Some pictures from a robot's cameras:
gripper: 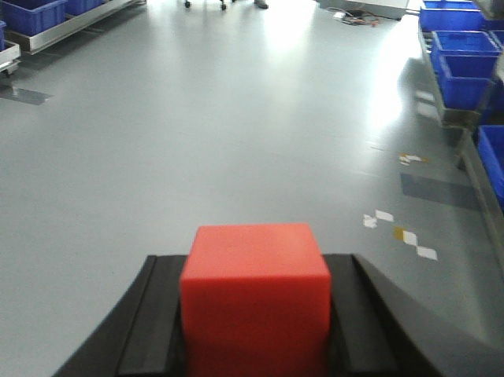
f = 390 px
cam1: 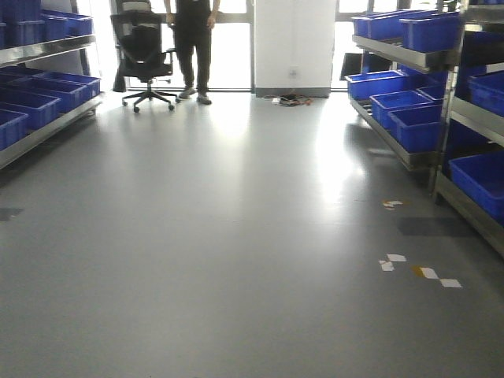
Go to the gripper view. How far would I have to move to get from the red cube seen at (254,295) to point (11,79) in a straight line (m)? Looks like 2.8 metres.
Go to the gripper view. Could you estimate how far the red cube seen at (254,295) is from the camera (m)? It's about 0.1 metres away.
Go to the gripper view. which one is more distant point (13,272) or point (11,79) That's point (11,79).
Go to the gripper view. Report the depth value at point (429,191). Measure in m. The camera is 1.8 metres from point (429,191).
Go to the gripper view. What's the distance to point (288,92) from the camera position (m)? It's 2.5 metres away.
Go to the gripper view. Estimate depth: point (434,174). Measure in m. Its depth is about 1.9 metres.
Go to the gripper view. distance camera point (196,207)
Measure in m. It's about 1.6 metres away.
